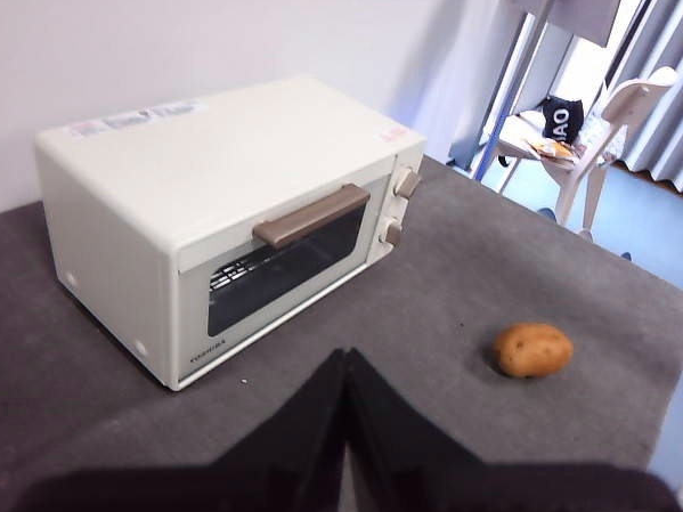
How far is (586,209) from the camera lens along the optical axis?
2204 millimetres

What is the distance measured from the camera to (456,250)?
2.638ft

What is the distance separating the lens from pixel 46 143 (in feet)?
1.510

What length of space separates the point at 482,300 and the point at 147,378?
1.452ft

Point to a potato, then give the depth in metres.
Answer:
(533, 349), 0.590 metres

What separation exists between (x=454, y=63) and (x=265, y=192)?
46.05 inches

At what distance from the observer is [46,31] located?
0.606 metres

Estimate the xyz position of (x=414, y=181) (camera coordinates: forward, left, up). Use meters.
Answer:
(0.619, -0.087, 0.089)

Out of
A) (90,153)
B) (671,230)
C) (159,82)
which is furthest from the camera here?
(671,230)

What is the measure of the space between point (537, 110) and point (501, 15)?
2.313 ft

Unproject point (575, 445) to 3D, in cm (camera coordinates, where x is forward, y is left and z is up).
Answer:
(55.7, -25.2, -20.4)

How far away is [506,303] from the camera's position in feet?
2.378

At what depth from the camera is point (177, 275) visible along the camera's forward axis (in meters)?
0.403

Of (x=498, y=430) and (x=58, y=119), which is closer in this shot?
(x=498, y=430)

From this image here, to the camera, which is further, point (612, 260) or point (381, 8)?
point (381, 8)

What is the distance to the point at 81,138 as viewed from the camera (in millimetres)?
473

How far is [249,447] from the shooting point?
8.4 cm

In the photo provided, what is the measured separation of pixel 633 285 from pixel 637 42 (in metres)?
2.637
